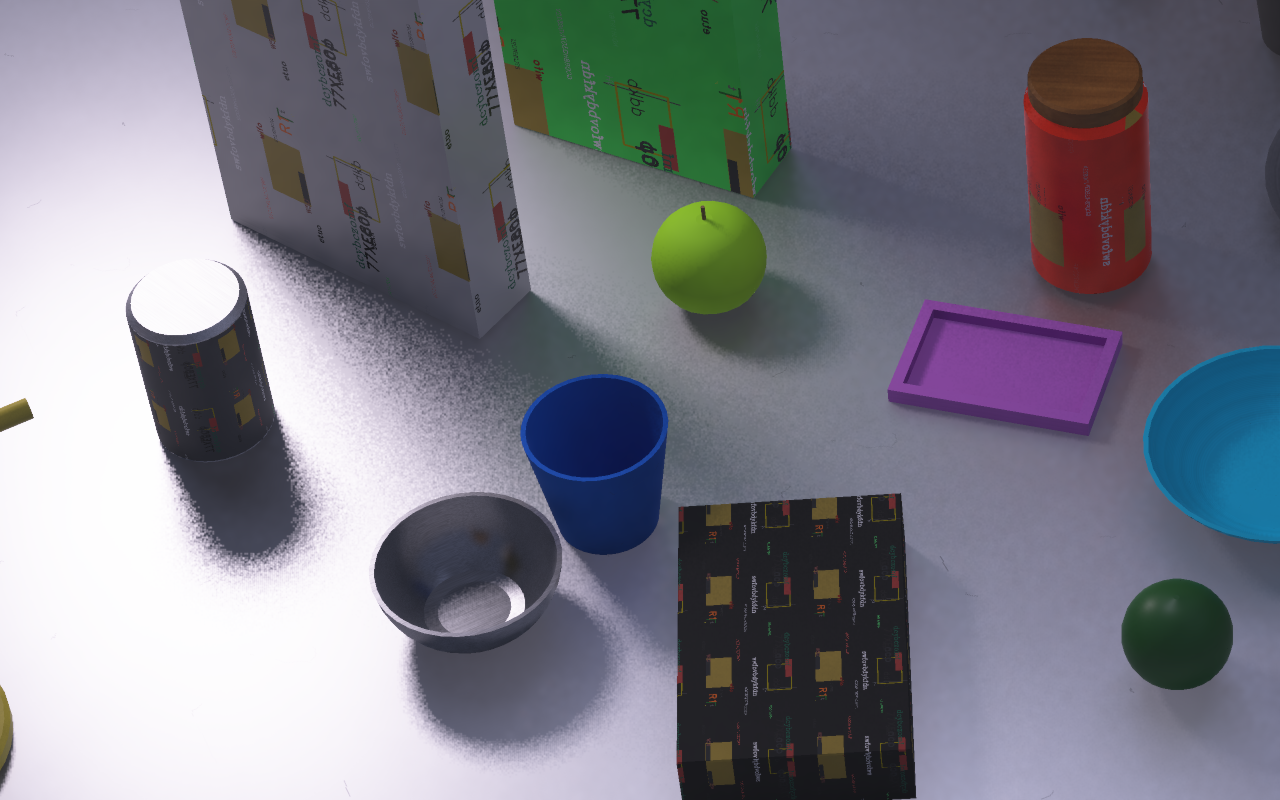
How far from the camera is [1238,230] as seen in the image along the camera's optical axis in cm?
264.7

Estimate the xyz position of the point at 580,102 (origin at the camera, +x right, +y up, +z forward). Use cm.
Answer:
(-3.8, 19.2, 273.6)

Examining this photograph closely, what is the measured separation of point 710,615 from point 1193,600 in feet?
0.90

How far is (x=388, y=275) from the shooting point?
2.67 m

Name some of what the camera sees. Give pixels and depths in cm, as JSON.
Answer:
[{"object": "bowl", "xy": [466, 571], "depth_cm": 250.5}, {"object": "ball", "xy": [1177, 634], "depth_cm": 234.8}]

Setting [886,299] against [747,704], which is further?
[886,299]

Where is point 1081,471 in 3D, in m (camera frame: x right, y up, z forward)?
(0.263, -0.043, 2.517)

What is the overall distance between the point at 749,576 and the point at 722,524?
0.04m

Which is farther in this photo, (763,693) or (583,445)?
(583,445)

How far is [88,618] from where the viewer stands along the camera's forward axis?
251.7cm

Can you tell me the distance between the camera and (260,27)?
2578 mm

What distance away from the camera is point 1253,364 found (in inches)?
99.57

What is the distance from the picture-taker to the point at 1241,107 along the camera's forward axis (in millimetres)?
2726

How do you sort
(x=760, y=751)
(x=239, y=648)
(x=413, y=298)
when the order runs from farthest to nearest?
(x=413, y=298)
(x=239, y=648)
(x=760, y=751)

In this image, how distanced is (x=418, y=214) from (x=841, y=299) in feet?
0.89

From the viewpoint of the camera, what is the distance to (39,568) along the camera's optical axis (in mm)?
2550

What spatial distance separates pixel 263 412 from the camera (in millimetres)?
2593

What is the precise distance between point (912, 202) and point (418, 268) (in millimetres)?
320
